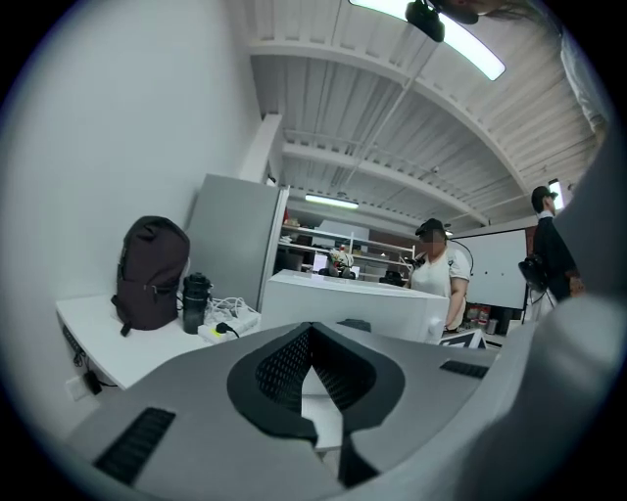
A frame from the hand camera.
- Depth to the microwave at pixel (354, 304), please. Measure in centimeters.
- 26 cm
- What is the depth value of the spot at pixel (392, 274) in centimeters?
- 271 cm
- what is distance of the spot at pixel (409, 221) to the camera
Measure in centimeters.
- 418 cm
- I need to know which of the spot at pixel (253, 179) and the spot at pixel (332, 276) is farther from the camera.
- the spot at pixel (332, 276)
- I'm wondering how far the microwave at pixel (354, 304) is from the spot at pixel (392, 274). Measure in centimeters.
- 290 cm
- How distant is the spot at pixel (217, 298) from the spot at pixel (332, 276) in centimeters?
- 142 cm
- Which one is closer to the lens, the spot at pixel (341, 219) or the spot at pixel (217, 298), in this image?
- the spot at pixel (217, 298)
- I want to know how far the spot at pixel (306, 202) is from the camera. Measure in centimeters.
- 419 cm
